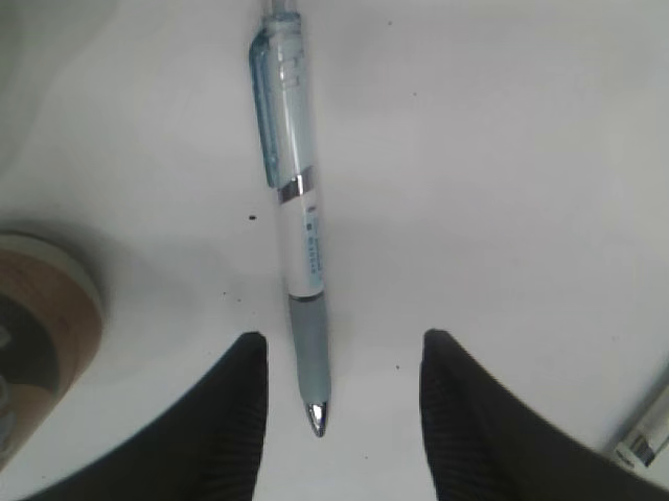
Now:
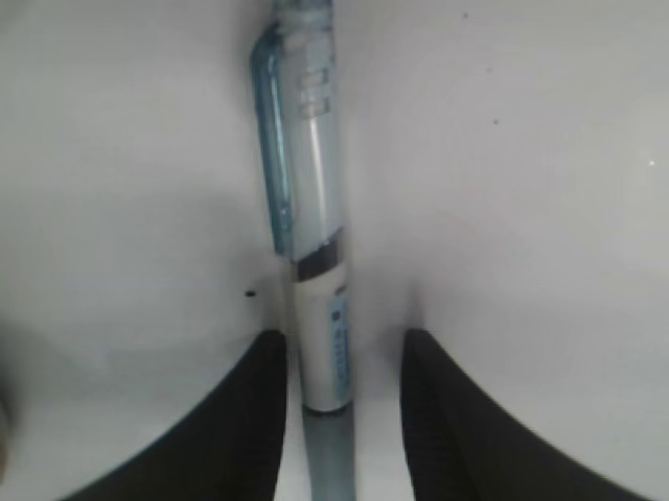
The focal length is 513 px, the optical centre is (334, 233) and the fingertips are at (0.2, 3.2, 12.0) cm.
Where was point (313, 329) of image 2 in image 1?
[292, 236]
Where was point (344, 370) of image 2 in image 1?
[316, 267]
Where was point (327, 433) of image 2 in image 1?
[305, 313]
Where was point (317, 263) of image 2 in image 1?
[294, 188]
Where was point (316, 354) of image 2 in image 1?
[295, 255]
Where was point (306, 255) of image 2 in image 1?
[287, 183]
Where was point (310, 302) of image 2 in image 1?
[291, 216]
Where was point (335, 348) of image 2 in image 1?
[309, 250]
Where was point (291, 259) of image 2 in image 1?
[277, 188]
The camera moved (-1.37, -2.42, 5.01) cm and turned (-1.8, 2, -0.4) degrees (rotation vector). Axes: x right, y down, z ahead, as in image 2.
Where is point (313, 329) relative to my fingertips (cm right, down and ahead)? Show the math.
In image 1: (292, 236)
Lens distortion: small
With the camera's turn undone = (292, 236) rotated by (1.8, -2, 0.4) degrees = (274, 220)
Shift in y = 220 − 329 = -109 px
Pixels from centre = 220 − 233 = -13 px
Depth = (focal length × move down − pixels from centre × move ahead) ÷ shift = (513 × (-2.42) − (-13) × 5.01) ÷ (-109) = (-1241.46 − (-65.13)) ÷ (-109) = -1176.33 ÷ (-109) = 10.8 cm
Right of the camera = (x − centre x) × depth ÷ focal length = (313 − 334) × 10.8 ÷ 513 = -0.4 cm
Down from the camera = (y − centre y) × depth ÷ focal length = (329 − 233) × 10.8 ÷ 513 = 2.0 cm
Offset = (right, down, depth) − fingertips = (-0.4, 2.0, 10.8) − (0.2, 3.2, 12.0) = (-0.6, -1.2, -1.2) cm
Between the fingers? maybe
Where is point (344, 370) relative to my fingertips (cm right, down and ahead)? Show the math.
In image 1: (316, 267)
Lens distortion: small
With the camera's turn undone = (316, 267) rotated by (1.8, -2, 0.4) degrees = (298, 251)
Shift in y = 251 − 370 = -119 px
Pixels from centre = 251 − 233 = 18 px
Depth = (focal length × move down − pixels from centre × move ahead) ÷ shift = (513 × (-2.42) − 18 × 5.01) ÷ (-119) = (-1241.46 − 90.18) ÷ (-119) = -1331.64 ÷ (-119) = 11.2 cm
Right of the camera = (x − centre x) × depth ÷ focal length = (344 − 334) × 11.2 ÷ 513 = 0.2 cm
Down from the camera = (y − centre y) × depth ÷ focal length = (370 − 233) × 11.2 ÷ 513 = 3.0 cm
Offset = (right, down, depth) − fingertips = (0.2, 3.0, 11.2) − (0.2, 3.2, 12.0) = (0.0, -0.2, -0.8) cm
Between the fingers? yes
